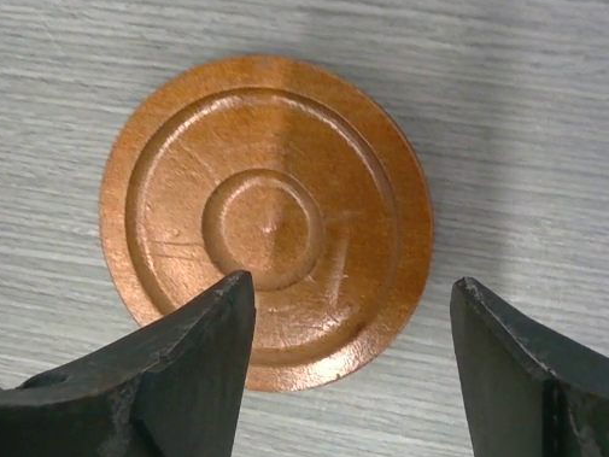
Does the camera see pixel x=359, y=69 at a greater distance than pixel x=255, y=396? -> No
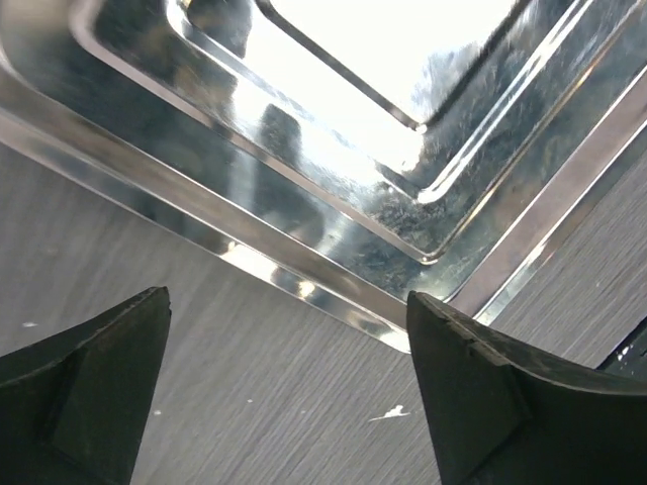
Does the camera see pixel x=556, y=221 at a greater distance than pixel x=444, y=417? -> Yes
